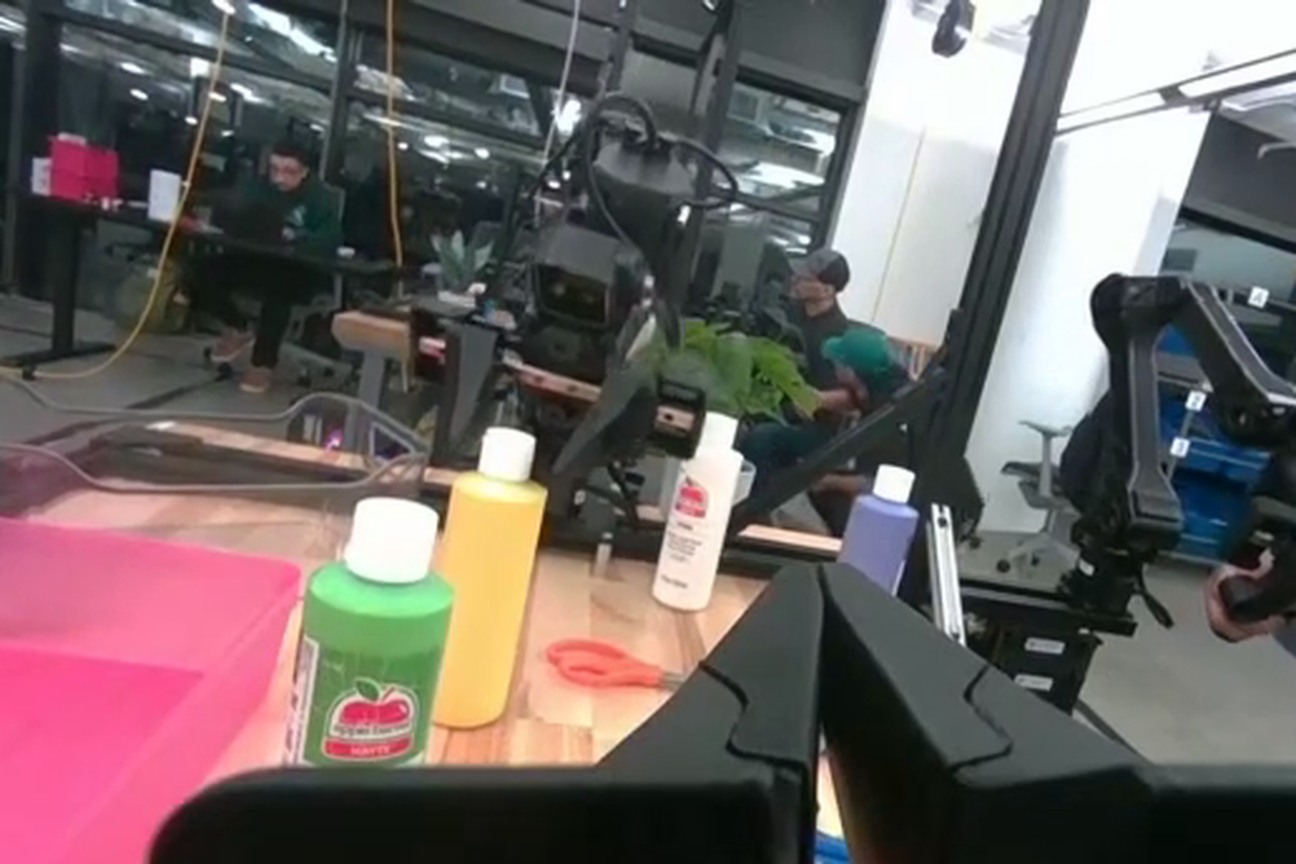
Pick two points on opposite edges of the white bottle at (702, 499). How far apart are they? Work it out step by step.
Physical size: about 16.7 cm
Edge pixels: (676, 609), (723, 416)
Size in the image = sqrt((723 - 676)^2 + (609 - 416)^2) = 199 px
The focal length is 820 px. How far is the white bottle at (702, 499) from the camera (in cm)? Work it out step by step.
Distance from the camera = focal length * physical size / size in the image = 820 * 16.7 / 199 = 68.8 cm
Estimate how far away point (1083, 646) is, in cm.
88.1
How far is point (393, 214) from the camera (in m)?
3.606
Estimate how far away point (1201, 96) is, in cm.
288.7
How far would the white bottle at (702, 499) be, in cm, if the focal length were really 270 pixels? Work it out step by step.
Distance from the camera = focal length * physical size / size in the image = 270 * 16.7 / 199 = 22.7 cm
